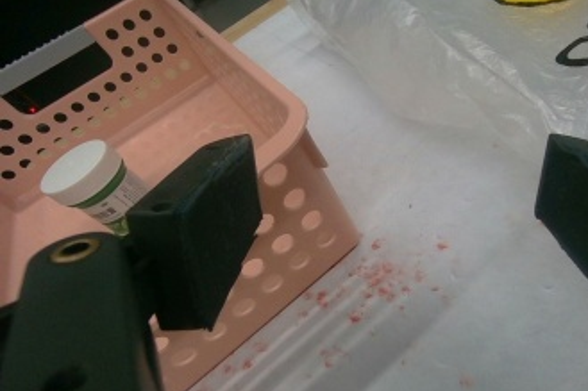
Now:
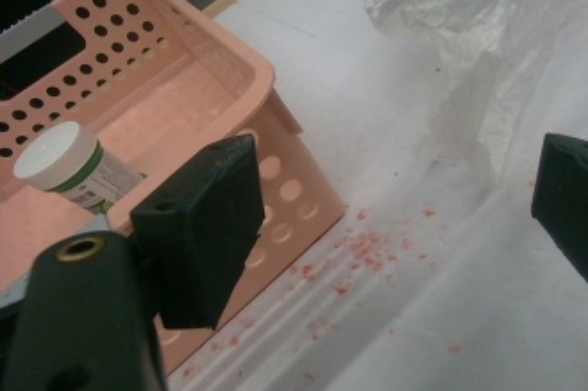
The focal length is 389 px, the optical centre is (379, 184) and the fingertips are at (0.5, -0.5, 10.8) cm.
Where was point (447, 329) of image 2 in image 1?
[459, 363]
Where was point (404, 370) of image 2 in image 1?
out of view
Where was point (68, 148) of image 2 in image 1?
[95, 166]
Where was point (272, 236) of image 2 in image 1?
[290, 263]
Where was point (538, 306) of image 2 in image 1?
[549, 344]
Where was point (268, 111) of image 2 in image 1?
[299, 149]
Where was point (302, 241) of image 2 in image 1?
[318, 269]
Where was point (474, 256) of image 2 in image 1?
[485, 291]
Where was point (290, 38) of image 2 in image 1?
[309, 66]
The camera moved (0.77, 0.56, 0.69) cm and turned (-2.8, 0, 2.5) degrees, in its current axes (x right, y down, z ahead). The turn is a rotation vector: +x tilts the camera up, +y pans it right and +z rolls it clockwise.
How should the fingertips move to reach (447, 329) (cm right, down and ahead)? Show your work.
In image 1: (459, 363)
Lens distortion: small
With the camera's turn undone = (459, 363) rotated by (2.8, 0, -2.5) degrees = (465, 337)
Shift in x = 465 - 447 = 18 px
Pixels from centre = 465 - 379 = 86 px
Depth = (focal length * move right - pixels from centre * move ahead) / shift = (389 * 0.77 - 86 * 0.69) / 18 = (299.53 - 59.34) / 18 = 240.19 / 18 = 13.3 cm
Right of the camera = (x - centre x) * depth / focal length = (447 - 379) * 13.3 / 389 = 2.3 cm
Down from the camera = (y - centre y) * depth / focal length = (329 - 184) * 13.3 / 389 = 5.0 cm
From the fingertips = (right, down, depth) - fingertips = (2.3, 5.0, 13.3) - (0.5, -0.5, 10.8) = (1.8, 5.5, 2.5) cm
Between the fingers? no
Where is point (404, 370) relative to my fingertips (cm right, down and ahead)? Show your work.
In image 1: out of view, so can't triangulate
Estimated depth ~ 13.8 cm
Right of the camera = (x - centre x) * depth / focal length = (404 - 379) * 13.8 / 389 = 0.9 cm
Down from the camera = (y - centre y) * depth / focal length = (370 - 184) * 13.8 / 389 = 6.6 cm
From the fingertips = (right, down, depth) - fingertips = (0.9, 6.6, 13.8) - (0.5, -0.5, 10.8) = (0.4, 7.1, 3.0) cm
Between the fingers? no
